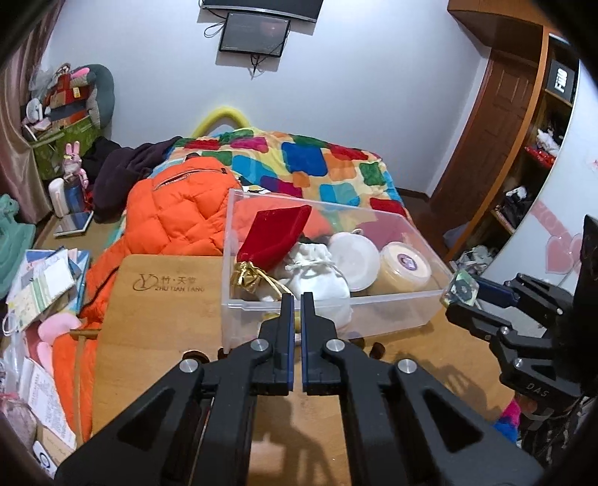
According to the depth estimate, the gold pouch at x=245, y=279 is seven inches from the camera.
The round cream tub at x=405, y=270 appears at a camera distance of nine inches.
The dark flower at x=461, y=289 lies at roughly five inches from the camera.
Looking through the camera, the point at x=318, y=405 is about six inches away.
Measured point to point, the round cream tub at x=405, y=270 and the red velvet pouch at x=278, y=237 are six inches apart.
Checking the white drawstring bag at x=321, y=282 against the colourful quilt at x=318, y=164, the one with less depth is the white drawstring bag.
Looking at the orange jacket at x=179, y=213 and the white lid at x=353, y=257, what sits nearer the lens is the white lid.
